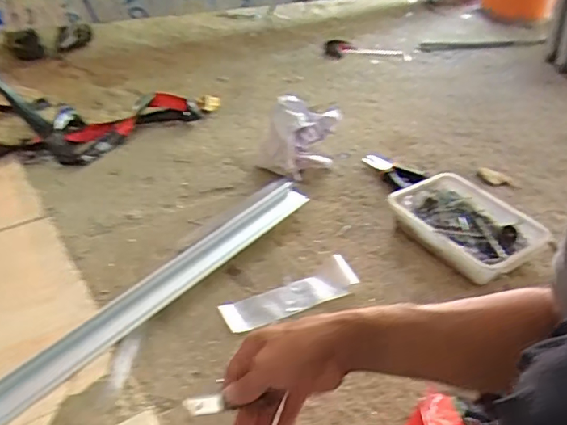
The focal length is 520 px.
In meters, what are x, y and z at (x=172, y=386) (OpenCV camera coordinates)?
(-0.131, 0.206, 0.613)

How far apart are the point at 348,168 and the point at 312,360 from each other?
63.2 cm

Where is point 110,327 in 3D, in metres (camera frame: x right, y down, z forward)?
(-0.213, 0.142, 0.639)

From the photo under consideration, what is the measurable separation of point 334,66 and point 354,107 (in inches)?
11.06

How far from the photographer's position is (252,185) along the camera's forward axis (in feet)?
3.18

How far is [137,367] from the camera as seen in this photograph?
2.034ft

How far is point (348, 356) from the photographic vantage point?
0.46 m

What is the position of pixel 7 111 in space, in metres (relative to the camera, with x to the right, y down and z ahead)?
(-0.547, -0.200, 1.029)

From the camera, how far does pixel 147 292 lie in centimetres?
68.5

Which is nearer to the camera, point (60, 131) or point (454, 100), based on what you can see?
point (60, 131)

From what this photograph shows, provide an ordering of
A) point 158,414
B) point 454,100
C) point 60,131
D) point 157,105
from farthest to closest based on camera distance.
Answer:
point 454,100
point 157,105
point 60,131
point 158,414

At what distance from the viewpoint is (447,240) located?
80.8 cm

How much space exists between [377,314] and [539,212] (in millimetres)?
667

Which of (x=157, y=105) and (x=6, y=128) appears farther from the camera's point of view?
(x=157, y=105)

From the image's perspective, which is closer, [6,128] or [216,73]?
[6,128]

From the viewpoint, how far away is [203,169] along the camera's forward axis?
1001 mm

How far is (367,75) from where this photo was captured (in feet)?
4.92

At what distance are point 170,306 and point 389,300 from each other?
318 millimetres

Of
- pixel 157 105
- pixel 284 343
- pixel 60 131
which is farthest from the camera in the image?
pixel 157 105

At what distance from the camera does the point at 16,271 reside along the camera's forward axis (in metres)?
0.71

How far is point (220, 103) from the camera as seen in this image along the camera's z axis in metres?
1.25

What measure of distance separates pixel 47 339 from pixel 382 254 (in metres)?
0.50

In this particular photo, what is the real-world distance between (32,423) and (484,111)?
1.21 metres
